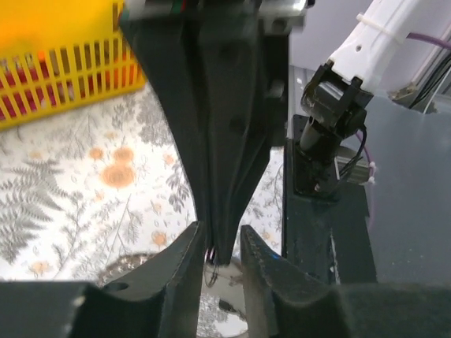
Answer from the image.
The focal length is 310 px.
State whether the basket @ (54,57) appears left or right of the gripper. left
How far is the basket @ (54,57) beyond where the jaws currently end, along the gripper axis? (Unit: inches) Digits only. 12.8
